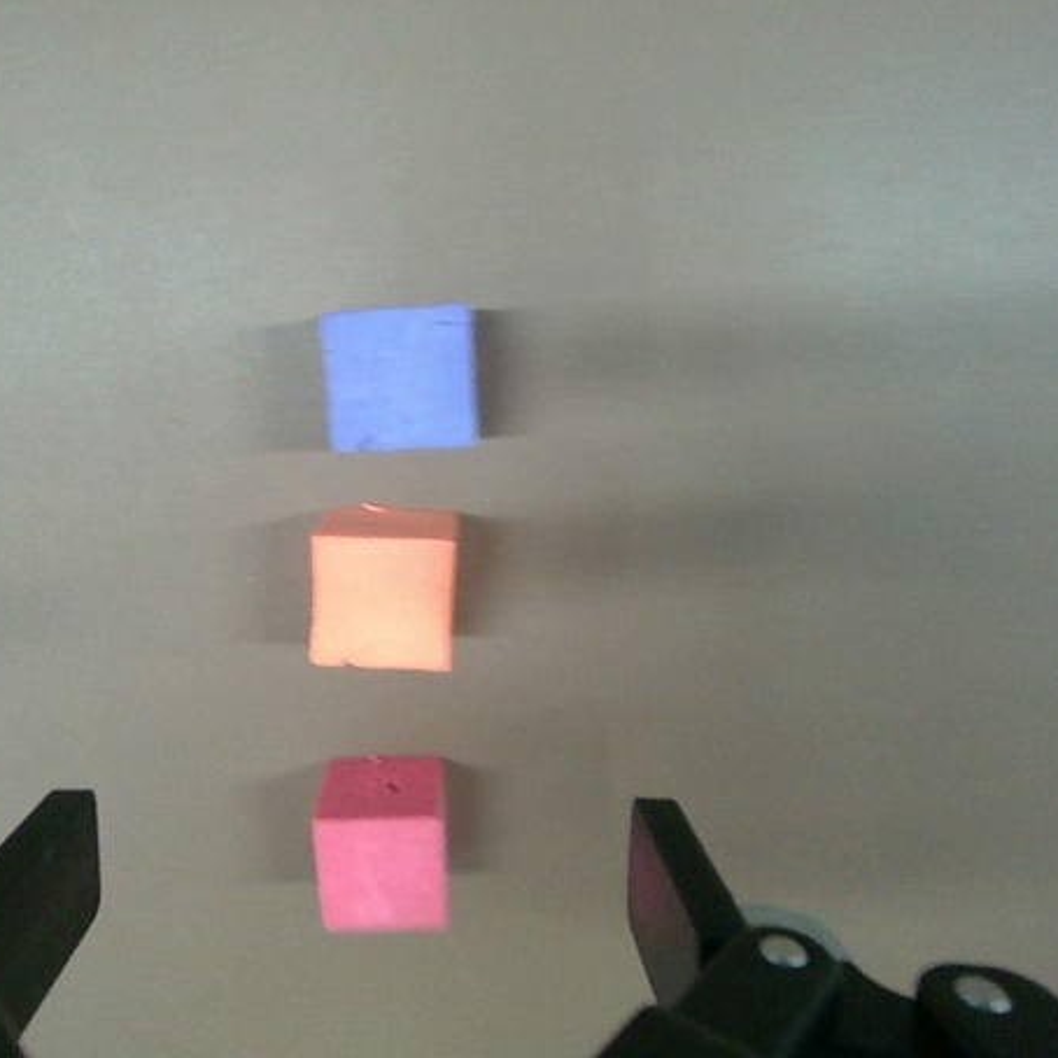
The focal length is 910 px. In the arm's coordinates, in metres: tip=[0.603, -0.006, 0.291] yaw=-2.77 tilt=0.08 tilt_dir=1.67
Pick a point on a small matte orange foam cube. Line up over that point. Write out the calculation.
Small matte orange foam cube: at (381, 558)
Going straight down, the gripper lands at: (410, 560)
Error right in the picture ~ -0.014 m
Error up in the picture ~ 0.001 m
Picture right, in the arm's axes = (cos(yaw), sin(yaw)) = (cos(-2.77), sin(-2.77)) = (-0.932, -0.363)
Picture up, in the arm's axes = (-sin(yaw), cos(yaw)) = (0.363, -0.932)
Move = error right * picture right + error up * picture up = -0.014 * (-0.932, -0.363) + 0.001 * (0.363, -0.932) = (0.013, 0.004) m
Goal = tip + move = (0.603, -0.006) + (0.013, 0.004) = (0.616, -0.002) m
Distance to move = sqrt(0.013**2 + 0.004**2) = 0.014 m
Lined up to begin with (within 0.02 m)? 0.014 < 0.02, so yes
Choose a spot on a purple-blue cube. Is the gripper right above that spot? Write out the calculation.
Purple-blue cube: at (401, 364)
Going straight down, the gripper lands at: (410, 560)
Error right in the picture ~ -0.001 m
Error up in the picture ~ 0.085 m
Picture right, in the arm's axes = (cos(yaw), sin(yaw)) = (cos(-2.77), sin(-2.77)) = (-0.932, -0.363)
Picture up, in the arm's axes = (-sin(yaw), cos(yaw)) = (0.363, -0.932)
Move = error right * picture right + error up * picture up = -0.001 * (-0.932, -0.363) + 0.085 * (0.363, -0.932) = (0.032, -0.079) m
Goal = tip + move = (0.603, -0.006) + (0.032, -0.079) = (0.635, -0.085) m
Distance to move = sqrt(0.032**2 + (-0.079)**2) = 0.085 m
Lined up (within 0.02 m)? 0.085 >= 0.02, so no
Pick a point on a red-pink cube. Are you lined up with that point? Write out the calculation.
Red-pink cube: at (381, 812)
Going straight down, the gripper lands at: (410, 560)
Error right in the picture ~ -0.017 m
Error up in the picture ~ -0.123 m
Picture right, in the arm's axes = (cos(yaw), sin(yaw)) = (cos(-2.77), sin(-2.77)) = (-0.932, -0.363)
Picture up, in the arm's axes = (-sin(yaw), cos(yaw)) = (0.363, -0.932)
Move = error right * picture right + error up * picture up = -0.017 * (-0.932, -0.363) + (-0.123) * (0.363, -0.932) = (-0.029, 0.121) m
Goal = tip + move = (0.603, -0.006) + (-0.029, 0.121) = (0.574, 0.115) m
Distance to move = sqrt((-0.029)**2 + 0.121**2) = 0.124 m
Lined up (within 0.02 m)? 0.124 >= 0.02, so no
